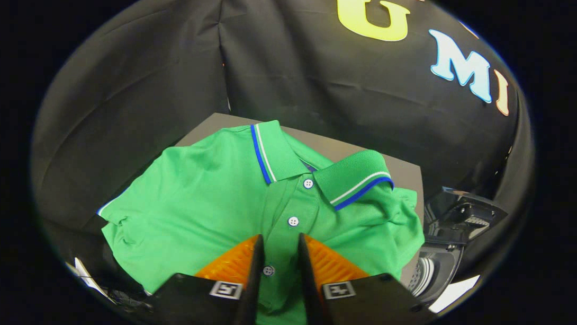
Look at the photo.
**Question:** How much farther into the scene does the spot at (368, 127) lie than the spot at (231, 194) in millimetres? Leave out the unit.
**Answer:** 524

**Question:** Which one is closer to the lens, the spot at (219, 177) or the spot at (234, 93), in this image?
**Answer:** spot at (219, 177)

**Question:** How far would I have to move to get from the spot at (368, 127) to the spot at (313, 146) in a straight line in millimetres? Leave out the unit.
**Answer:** 562

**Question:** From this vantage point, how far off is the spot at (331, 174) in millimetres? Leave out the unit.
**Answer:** 167

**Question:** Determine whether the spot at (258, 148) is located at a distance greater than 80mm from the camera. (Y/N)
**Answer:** Y.

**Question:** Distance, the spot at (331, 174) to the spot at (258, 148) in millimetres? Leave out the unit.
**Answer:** 90

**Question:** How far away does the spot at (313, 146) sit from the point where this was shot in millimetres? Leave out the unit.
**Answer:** 252

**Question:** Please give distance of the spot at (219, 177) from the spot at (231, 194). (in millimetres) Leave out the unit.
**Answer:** 28

